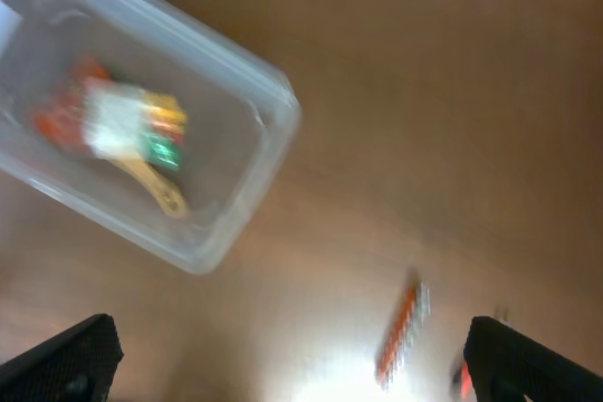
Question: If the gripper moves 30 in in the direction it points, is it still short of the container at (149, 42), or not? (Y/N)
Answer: N

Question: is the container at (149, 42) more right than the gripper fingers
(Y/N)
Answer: N

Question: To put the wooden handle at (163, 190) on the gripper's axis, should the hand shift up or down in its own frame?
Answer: You'd move down.

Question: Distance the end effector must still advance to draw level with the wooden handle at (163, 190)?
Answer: 29.9 cm.

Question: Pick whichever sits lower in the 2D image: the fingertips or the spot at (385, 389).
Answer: In the 2D image, the spot at (385, 389) appears lower than the fingertips.

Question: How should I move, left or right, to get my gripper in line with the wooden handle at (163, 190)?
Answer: Left, no doubt.

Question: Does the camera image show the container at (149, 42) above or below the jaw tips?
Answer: The container at (149, 42) appears above the jaw tips in the camera image.

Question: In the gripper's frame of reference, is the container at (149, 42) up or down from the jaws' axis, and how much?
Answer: It's 6.4 cm up in the gripper's frame.

